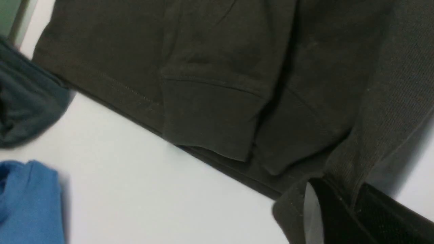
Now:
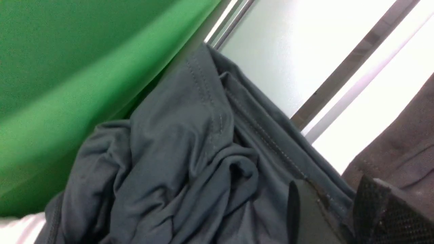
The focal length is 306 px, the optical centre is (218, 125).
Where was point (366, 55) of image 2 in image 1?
out of view
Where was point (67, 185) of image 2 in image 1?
out of view
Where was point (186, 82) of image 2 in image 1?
out of view
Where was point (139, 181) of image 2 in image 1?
out of view
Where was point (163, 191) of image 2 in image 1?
out of view
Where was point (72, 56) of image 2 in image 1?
out of view
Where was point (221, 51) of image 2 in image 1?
out of view
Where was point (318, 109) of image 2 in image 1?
[23, 28]
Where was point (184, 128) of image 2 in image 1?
out of view
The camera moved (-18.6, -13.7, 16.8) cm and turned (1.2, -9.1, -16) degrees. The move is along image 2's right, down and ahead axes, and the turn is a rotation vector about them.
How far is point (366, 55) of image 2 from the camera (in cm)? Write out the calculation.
Match in image 1: out of view, so can't triangulate
Depth by eye ≈ 18.8 cm
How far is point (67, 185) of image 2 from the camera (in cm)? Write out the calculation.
Match in image 1: out of view, so can't triangulate
Depth by eye ≈ 22.8 cm
